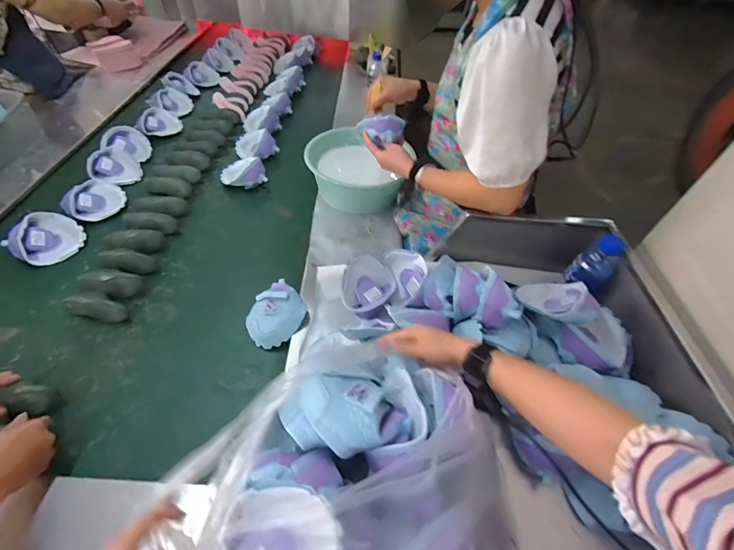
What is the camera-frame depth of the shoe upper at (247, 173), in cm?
109.7
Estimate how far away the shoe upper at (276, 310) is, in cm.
76.8
